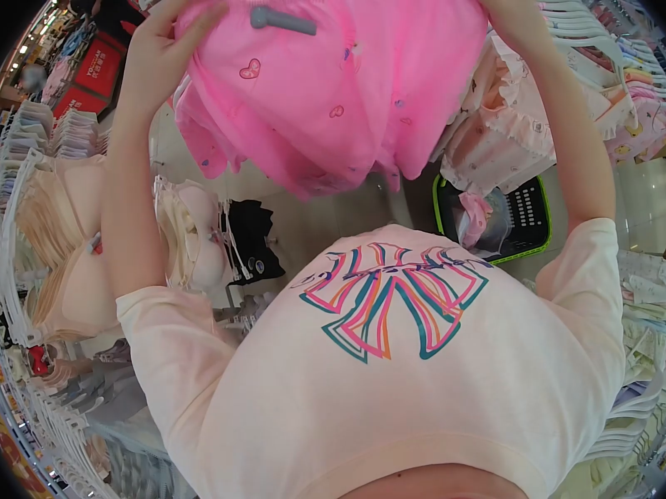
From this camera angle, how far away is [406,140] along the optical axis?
17.94 inches

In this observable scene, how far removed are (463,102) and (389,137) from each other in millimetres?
207

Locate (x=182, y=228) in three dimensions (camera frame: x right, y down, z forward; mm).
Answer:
(-367, -54, 544)

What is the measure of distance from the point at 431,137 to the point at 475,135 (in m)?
0.30

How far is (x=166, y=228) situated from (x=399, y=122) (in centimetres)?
59.6

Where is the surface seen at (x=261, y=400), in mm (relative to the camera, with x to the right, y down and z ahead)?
(-52, 107, 155)

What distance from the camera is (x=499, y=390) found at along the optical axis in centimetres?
12.8

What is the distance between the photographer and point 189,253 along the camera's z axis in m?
0.54

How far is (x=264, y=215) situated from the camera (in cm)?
102.8

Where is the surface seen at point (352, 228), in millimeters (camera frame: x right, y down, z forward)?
(100, -110, 1318)

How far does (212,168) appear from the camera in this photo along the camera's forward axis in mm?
476

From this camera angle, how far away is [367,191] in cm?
133.0

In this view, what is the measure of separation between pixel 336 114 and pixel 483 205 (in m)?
0.74

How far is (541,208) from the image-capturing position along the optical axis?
803 millimetres

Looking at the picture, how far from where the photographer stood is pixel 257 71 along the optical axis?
0.632 feet

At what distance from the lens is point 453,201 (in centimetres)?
82.7
